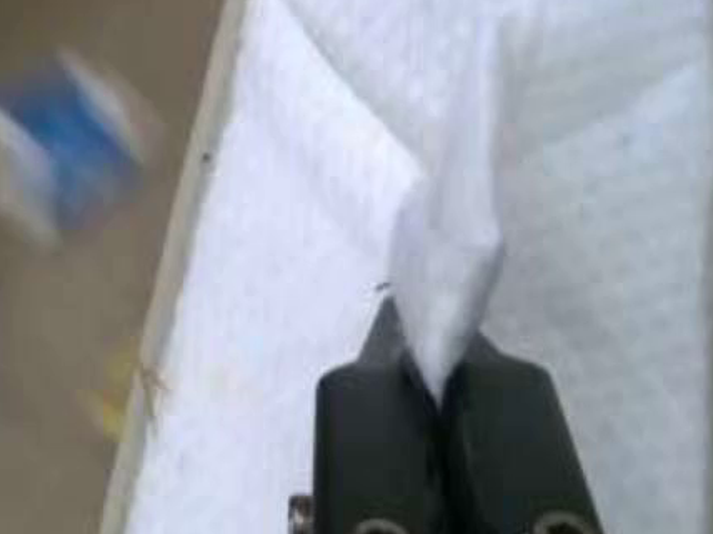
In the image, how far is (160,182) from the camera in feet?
1.970

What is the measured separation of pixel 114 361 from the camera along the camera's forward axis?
0.529 metres

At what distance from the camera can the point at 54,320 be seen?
57.8 cm

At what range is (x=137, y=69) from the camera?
27.31 inches

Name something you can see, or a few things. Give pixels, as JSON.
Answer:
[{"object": "slipper", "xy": [512, 17]}]

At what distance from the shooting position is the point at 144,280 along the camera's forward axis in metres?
0.555
